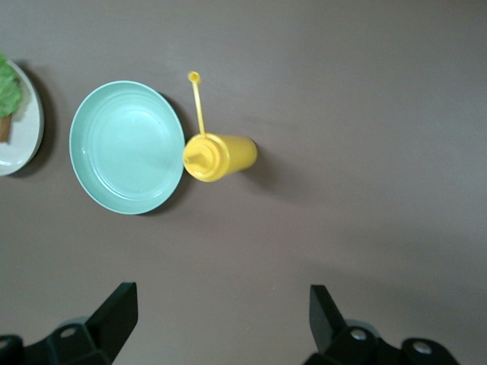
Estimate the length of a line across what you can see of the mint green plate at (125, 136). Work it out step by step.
Physical size ≈ 19.8 cm
Edge pixels: (126, 80), (126, 214)
Size in the image = 214 − 80 = 134 px
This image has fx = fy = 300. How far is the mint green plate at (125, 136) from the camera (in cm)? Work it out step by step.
Depth = focal length × physical size ÷ size in the image = 300 × 19.8 ÷ 134 = 44.3 cm
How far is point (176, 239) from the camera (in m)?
0.47
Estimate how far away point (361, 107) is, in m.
0.37
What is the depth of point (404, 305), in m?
0.39
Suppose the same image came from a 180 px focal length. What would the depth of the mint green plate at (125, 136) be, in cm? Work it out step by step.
Depth = focal length × physical size ÷ size in the image = 180 × 19.8 ÷ 134 = 26.6 cm
